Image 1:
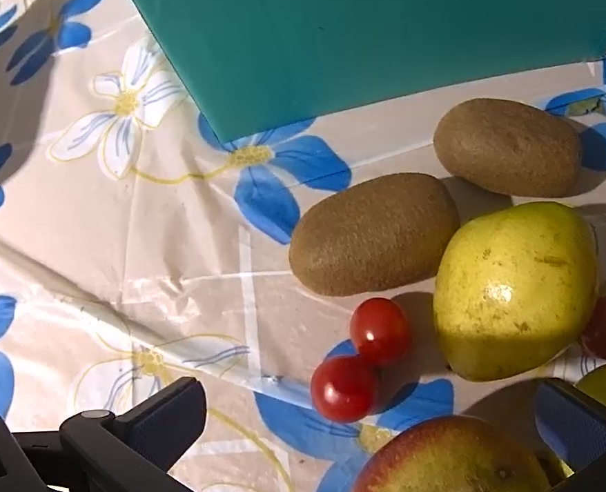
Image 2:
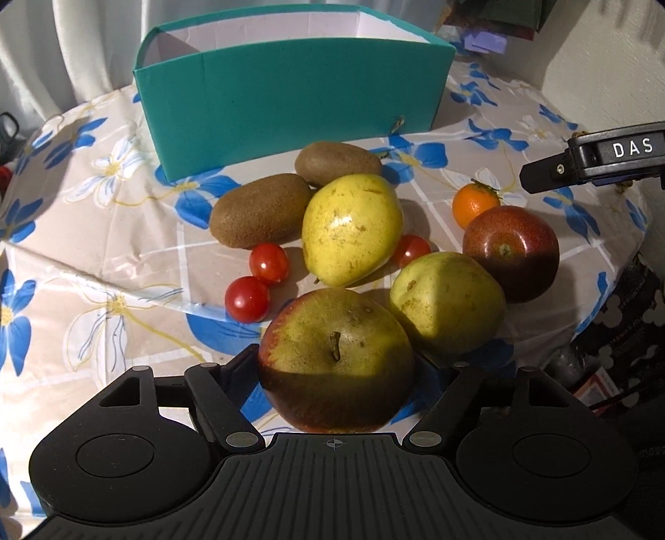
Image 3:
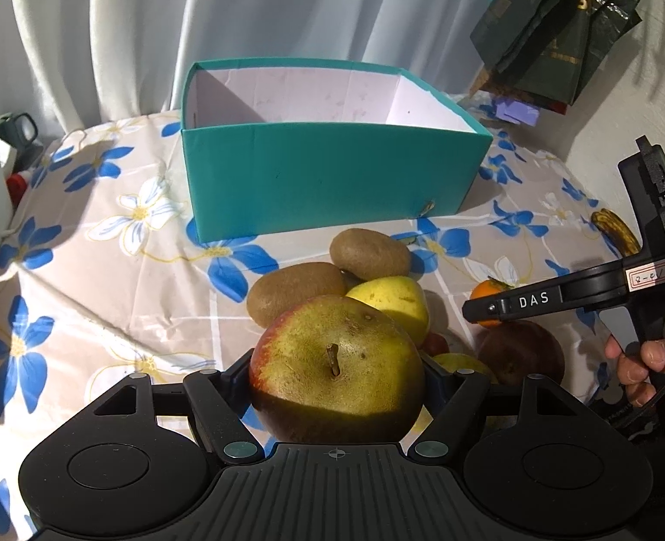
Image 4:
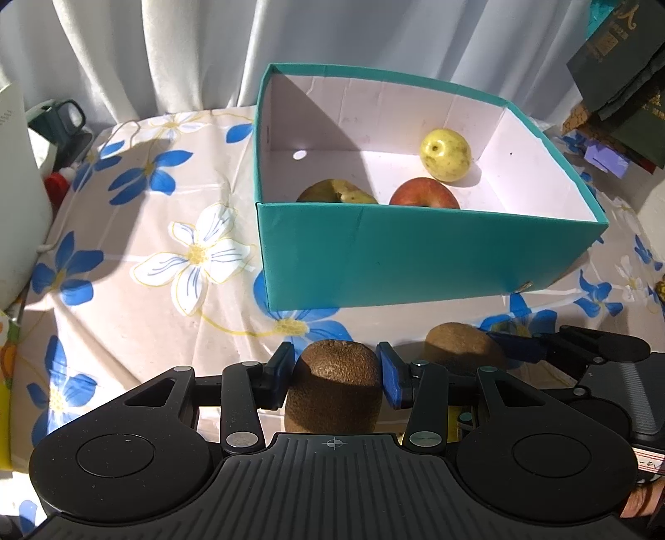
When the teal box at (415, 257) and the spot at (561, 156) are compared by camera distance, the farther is the spot at (561, 156).
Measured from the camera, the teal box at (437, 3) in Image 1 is 202 mm away.
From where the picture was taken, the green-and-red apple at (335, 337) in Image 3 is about 109 mm away.
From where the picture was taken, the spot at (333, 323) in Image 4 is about 230 mm away.
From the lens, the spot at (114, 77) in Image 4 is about 285 mm away.
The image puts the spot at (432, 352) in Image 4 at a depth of 199 mm.
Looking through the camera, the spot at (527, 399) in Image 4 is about 71 mm away.
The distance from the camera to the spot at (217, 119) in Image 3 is 374 mm.
